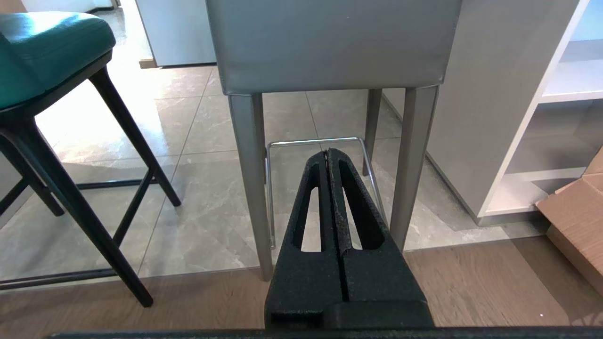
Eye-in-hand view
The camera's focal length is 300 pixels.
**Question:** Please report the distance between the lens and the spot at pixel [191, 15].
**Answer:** 1970 mm

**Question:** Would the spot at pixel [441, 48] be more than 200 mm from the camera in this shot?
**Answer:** Yep

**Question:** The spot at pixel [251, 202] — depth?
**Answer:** 665 mm

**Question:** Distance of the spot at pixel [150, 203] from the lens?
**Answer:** 1085 mm

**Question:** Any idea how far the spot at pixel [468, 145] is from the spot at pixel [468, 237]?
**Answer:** 288 mm

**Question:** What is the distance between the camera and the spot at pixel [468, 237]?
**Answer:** 930 mm

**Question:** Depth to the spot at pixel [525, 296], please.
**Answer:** 778 mm

